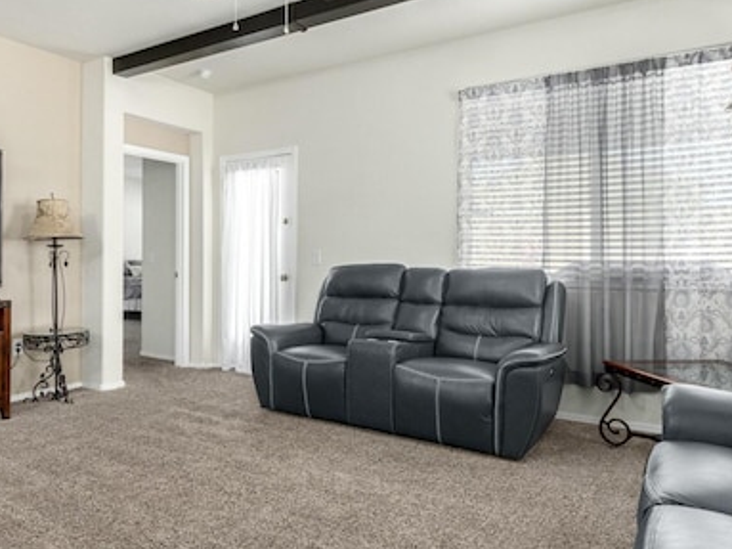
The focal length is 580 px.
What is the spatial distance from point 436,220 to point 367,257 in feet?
2.20

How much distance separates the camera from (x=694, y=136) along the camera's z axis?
3.62 m

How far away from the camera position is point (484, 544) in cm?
223

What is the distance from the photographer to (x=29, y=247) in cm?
432

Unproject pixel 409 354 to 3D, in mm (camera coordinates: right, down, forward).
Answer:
(260, 497, 3686)

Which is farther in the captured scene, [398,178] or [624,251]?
[398,178]

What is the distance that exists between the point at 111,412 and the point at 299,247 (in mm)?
2114

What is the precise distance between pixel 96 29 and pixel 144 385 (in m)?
2.83

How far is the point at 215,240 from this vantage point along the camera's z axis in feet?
18.7

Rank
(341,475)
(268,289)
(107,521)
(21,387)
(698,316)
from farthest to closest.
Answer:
(268,289)
(21,387)
(698,316)
(341,475)
(107,521)

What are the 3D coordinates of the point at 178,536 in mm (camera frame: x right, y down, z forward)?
(-715, 990, 2169)

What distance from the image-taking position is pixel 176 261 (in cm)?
579

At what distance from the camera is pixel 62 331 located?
430 centimetres

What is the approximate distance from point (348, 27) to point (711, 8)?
7.32ft

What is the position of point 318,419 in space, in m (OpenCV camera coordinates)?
(-0.33, 0.95, 3.83)

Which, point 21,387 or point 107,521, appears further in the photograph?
point 21,387

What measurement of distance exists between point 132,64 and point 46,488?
3337mm

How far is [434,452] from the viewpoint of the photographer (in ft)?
10.7

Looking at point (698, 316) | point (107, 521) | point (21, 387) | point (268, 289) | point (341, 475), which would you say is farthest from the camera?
point (268, 289)

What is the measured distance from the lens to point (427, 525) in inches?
93.1

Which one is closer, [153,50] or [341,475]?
[341,475]

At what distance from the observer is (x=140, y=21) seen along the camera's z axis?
3.89m

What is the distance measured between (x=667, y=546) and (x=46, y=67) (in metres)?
5.01
